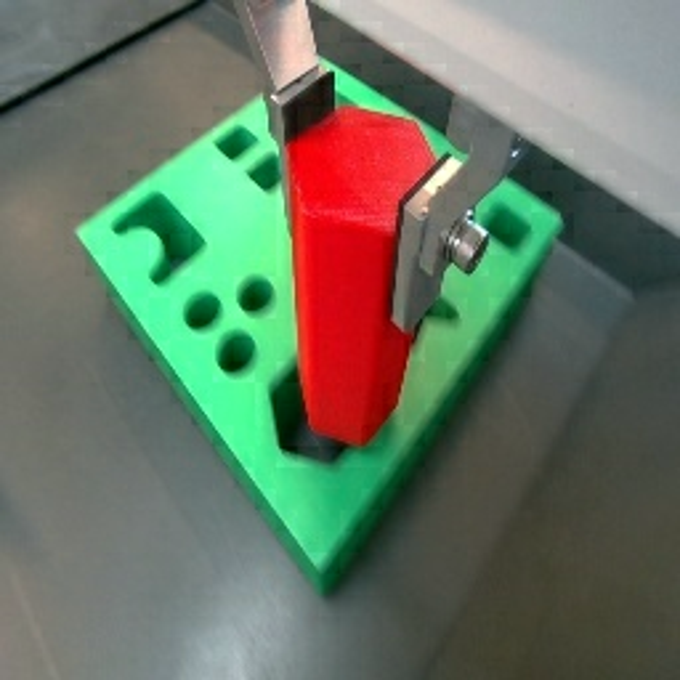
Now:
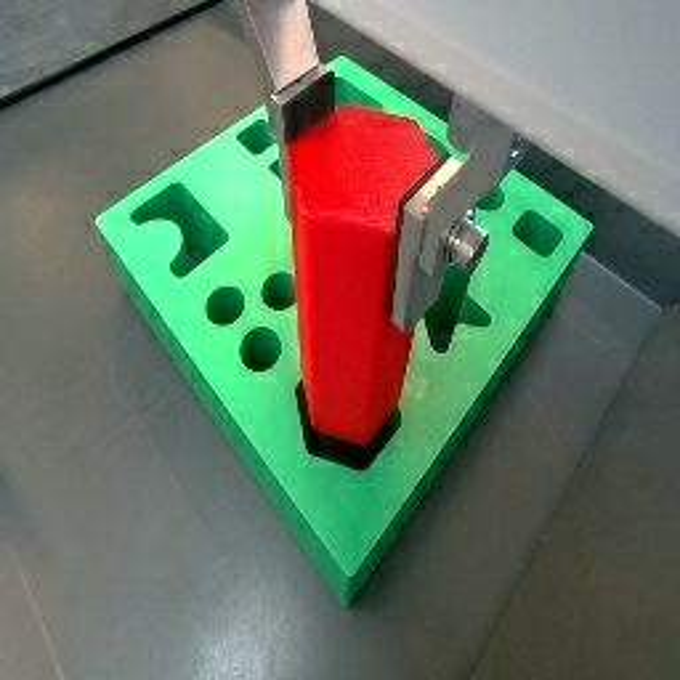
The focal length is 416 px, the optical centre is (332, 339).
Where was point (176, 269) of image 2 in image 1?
[155, 276]
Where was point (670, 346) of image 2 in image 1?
[637, 333]
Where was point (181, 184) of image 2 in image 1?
[160, 192]
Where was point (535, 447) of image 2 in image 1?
[507, 436]
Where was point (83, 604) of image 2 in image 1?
[70, 604]
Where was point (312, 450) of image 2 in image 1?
[290, 450]
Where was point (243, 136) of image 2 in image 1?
[219, 142]
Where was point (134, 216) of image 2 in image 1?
[113, 226]
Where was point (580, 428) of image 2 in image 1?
[551, 417]
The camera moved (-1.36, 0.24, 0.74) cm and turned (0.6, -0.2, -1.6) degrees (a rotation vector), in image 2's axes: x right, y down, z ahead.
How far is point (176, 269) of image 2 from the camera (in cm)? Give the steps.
Same point in image 1: (155, 276)
Lens distortion: small, but non-square pixels can throw off triangulation
Estimated depth ≈ 25.3 cm
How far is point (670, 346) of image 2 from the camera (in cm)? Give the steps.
Same point in image 1: (637, 333)
Lens distortion: small
Without the rotation = (637, 333) rotated by (-0.6, 0.2, 1.6) degrees = (639, 346)
Shift in x = 639 − 670 = -31 px
Pixels from centre = 639 − 332 = 307 px
Depth = (focal length × move right − pixels from centre × move ahead) / shift = (416 × (-1.36) − 307 × 0.74) / (-31) = (-565.76 − 227.18) / (-31) = -792.94 / (-31) = 25.6 cm
